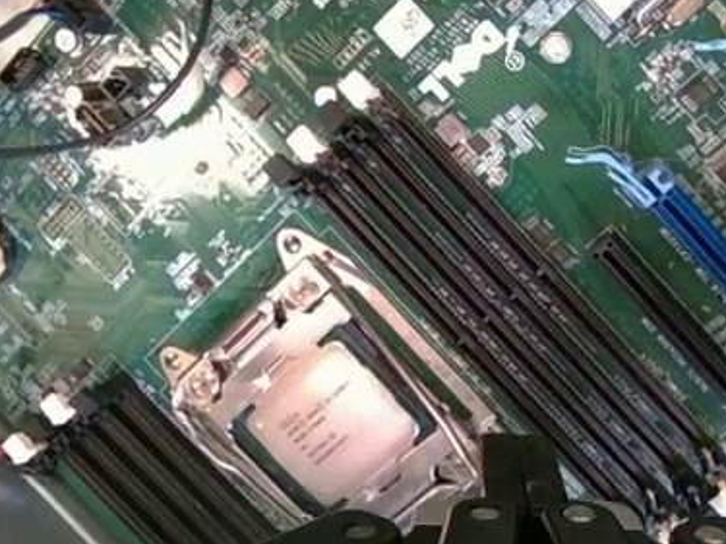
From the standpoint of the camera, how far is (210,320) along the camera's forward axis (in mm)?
242

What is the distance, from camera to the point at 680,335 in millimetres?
195

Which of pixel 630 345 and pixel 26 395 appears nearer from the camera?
pixel 630 345

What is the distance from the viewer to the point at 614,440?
21.2 centimetres

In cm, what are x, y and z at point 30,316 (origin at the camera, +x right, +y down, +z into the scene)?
(-10.6, 1.4, 25.9)

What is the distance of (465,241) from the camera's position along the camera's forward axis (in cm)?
21.0

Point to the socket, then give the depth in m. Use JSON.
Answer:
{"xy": [215, 374], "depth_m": 0.240}

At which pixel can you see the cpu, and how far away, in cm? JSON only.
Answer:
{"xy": [326, 421], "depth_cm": 23.0}

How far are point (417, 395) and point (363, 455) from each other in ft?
0.08

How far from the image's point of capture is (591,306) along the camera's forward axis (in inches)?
8.23

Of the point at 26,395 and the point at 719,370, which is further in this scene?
the point at 26,395

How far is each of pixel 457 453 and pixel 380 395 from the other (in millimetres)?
28

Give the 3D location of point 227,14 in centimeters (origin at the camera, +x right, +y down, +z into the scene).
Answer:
(-3.8, -7.2, 21.7)

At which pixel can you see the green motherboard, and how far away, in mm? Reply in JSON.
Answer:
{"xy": [130, 188], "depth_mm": 238}

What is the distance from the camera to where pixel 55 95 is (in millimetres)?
238

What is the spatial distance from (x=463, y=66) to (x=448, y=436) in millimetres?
105

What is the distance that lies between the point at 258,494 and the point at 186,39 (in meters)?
0.14

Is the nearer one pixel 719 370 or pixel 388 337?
pixel 719 370

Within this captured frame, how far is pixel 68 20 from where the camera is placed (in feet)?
0.70

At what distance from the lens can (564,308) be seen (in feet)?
0.68
